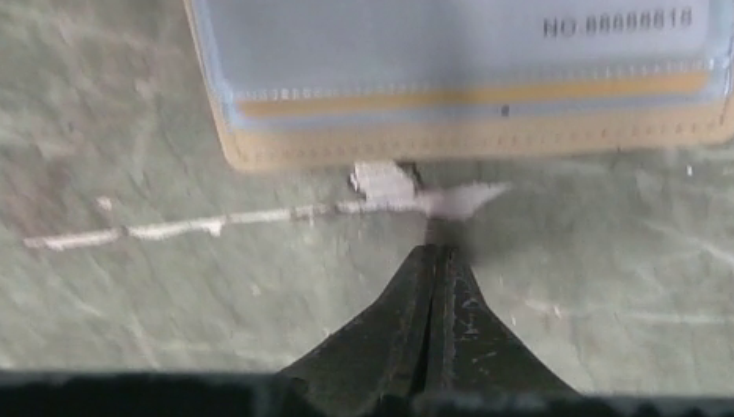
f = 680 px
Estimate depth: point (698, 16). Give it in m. Around 0.117 meters.
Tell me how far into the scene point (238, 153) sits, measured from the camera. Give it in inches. 5.9 inches.
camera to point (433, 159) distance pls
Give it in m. The camera is 0.143 meters from point (433, 159).
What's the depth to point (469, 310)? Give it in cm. About 10.3 centimeters from the camera.
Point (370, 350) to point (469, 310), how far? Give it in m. I'd say 0.020 meters.
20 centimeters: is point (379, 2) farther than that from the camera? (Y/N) N
